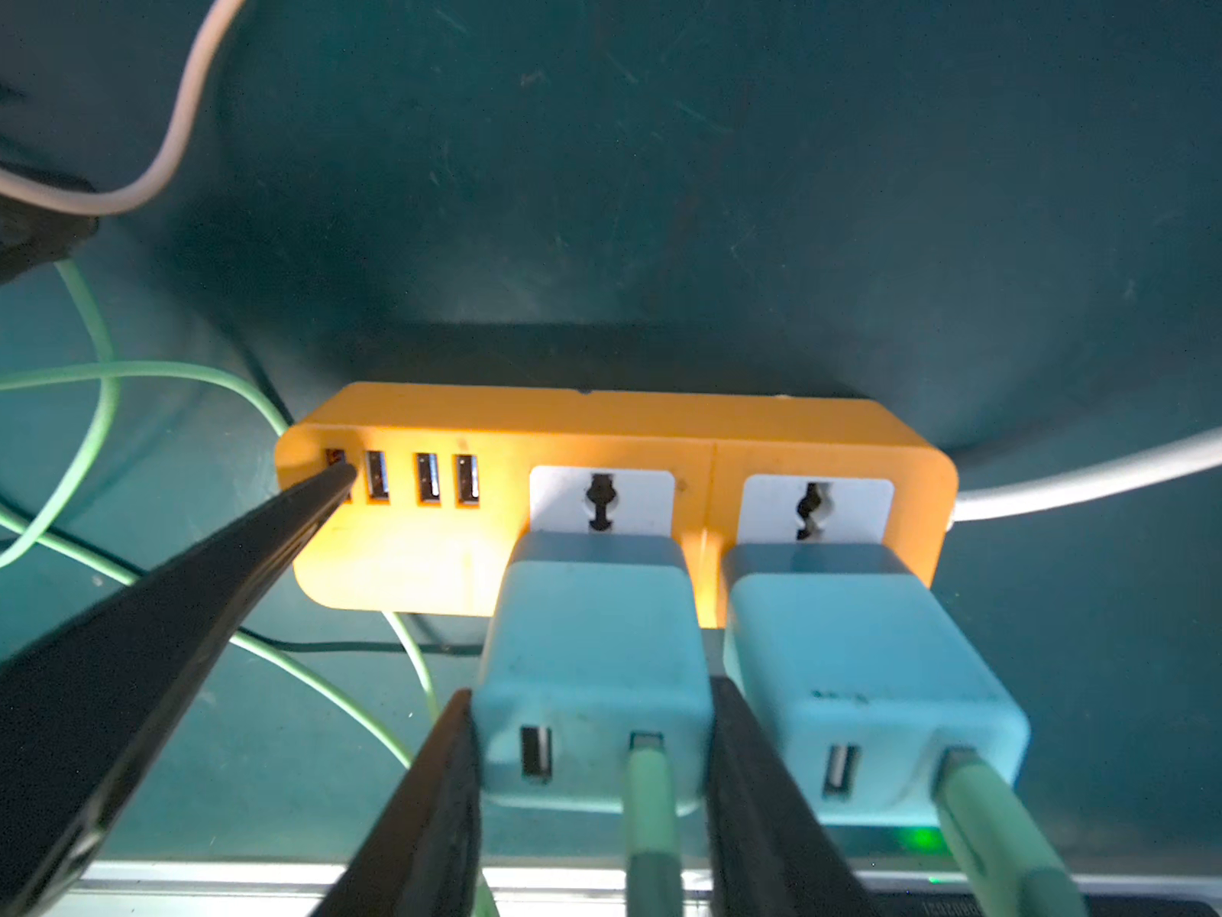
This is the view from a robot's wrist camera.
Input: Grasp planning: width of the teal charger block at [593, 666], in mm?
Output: 39 mm.
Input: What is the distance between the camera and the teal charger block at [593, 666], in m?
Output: 0.087 m.
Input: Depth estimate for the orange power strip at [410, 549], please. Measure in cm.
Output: 12.9 cm.
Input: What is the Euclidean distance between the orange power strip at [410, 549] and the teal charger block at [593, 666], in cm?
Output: 6.2 cm.
